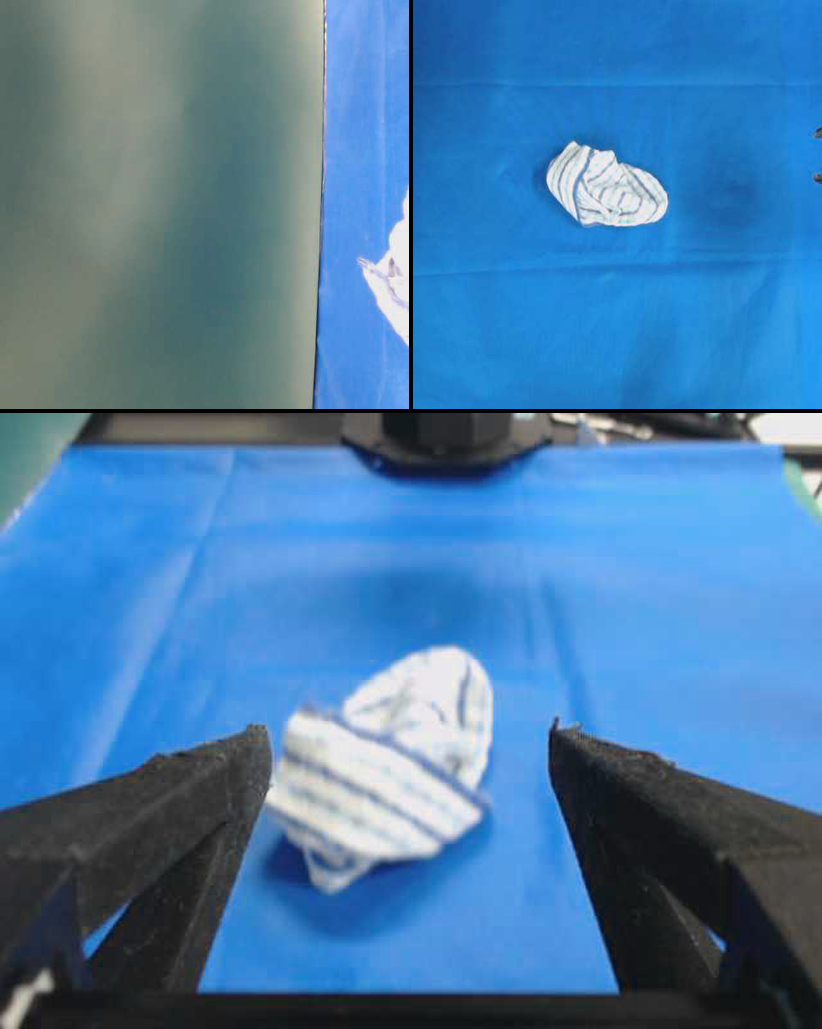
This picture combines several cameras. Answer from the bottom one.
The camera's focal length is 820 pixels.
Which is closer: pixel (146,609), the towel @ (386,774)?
The towel @ (386,774) is closer.
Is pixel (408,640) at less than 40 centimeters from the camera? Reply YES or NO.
NO
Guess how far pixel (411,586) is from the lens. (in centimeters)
Estimated at 61.9 centimeters.
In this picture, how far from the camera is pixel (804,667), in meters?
That's 0.535 meters.
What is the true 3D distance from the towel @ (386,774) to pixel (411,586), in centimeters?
~25.3 centimeters
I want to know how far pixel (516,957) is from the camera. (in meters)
About 0.376 meters from the camera.
